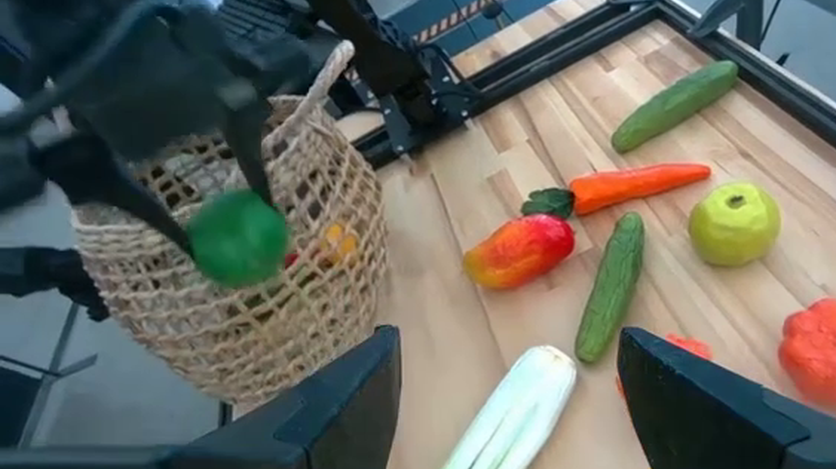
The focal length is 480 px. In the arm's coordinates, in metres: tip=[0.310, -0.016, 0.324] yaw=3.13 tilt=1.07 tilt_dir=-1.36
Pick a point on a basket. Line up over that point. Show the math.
Basket: pixel (223, 303)
Going straight down, the gripper lands: below the picture
Offset right in the picture ≈ -0.321 m
Offset up in the picture ≈ 0.191 m
Picture right, in the arm's axes = (cos(yaw), sin(yaw)) = (cos(3.13), sin(3.13)) = (-1.000, 0.012)
Picture up, in the arm's axes = (-sin(yaw), cos(yaw)) = (-0.012, -1.000)
Move = offset right × picture right + offset up × picture up = -0.321 × (-1.000, 0.012) + 0.191 × (-0.012, -1.000) = (0.319, -0.195) m
Target = tip + move = (0.310, -0.016) + (0.319, -0.195) = (0.629, -0.211) m
Length of the move = √(0.319² + (-0.195)²) = 0.374 m
Lined up before moving (within 0.02 m)? 0.374 ≥ 0.02, so no
